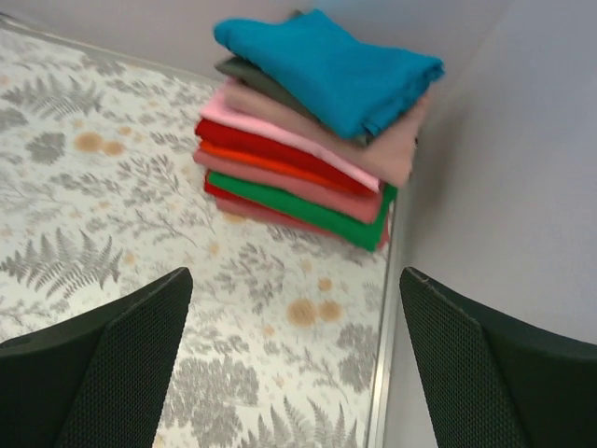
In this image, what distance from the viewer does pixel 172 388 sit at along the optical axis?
17.79 inches

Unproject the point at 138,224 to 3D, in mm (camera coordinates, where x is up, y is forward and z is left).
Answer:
(5, 534, 234)

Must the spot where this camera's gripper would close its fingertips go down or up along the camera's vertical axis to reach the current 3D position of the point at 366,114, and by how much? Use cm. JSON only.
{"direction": "up", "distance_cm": 13.9}

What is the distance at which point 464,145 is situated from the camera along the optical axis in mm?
481

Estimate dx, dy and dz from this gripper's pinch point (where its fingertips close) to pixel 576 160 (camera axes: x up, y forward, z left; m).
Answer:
(0.073, 0.137, -0.221)

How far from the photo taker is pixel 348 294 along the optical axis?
537mm

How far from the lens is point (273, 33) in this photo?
1.410 feet

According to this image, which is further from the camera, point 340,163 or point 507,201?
point 340,163

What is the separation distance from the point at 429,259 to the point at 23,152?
0.62m

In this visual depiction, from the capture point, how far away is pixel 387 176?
1.426 ft

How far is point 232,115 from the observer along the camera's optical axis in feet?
1.52

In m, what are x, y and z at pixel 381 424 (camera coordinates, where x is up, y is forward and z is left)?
(-0.254, 0.471, -0.108)

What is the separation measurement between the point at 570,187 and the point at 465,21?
1.067 ft

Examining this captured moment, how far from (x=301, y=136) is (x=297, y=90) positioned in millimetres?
62

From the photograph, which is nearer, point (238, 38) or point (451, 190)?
point (238, 38)

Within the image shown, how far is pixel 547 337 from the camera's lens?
7.9cm

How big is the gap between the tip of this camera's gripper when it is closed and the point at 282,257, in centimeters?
39.8

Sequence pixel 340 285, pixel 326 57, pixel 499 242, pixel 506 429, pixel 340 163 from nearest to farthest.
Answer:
pixel 506 429, pixel 499 242, pixel 326 57, pixel 340 163, pixel 340 285

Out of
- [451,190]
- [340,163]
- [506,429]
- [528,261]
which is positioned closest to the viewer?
[506,429]

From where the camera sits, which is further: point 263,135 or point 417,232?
point 417,232

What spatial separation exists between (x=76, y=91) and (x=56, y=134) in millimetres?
94

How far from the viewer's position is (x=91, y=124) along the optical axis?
592 millimetres

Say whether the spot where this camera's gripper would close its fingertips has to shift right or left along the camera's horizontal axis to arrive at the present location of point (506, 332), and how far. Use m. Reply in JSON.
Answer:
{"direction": "right", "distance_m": 0.048}

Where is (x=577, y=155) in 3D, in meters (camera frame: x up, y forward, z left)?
(0.058, 0.287, -0.221)

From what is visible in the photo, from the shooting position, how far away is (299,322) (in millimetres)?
509

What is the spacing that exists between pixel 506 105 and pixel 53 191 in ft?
2.01

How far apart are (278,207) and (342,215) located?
0.09 meters
